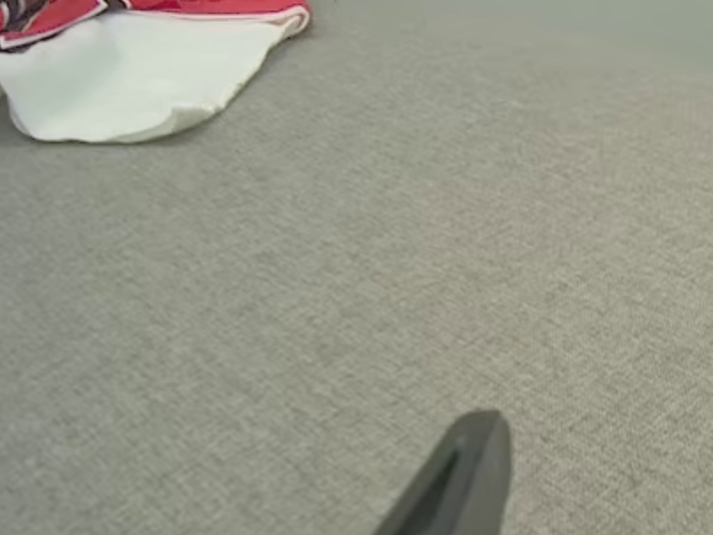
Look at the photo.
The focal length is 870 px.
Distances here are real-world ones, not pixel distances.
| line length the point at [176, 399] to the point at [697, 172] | 0.166 metres |
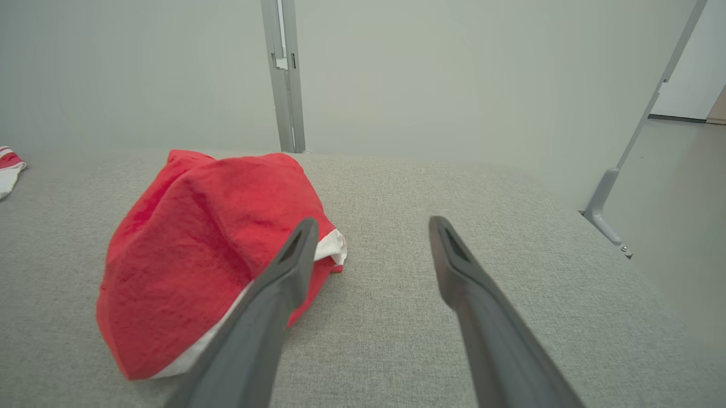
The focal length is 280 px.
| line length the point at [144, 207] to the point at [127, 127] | 0.885 metres |
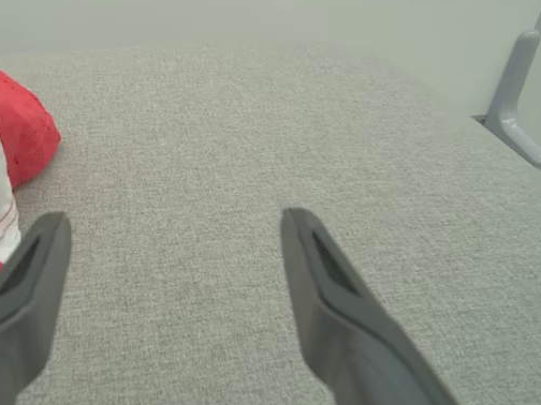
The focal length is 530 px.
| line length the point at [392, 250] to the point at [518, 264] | 0.064 metres |
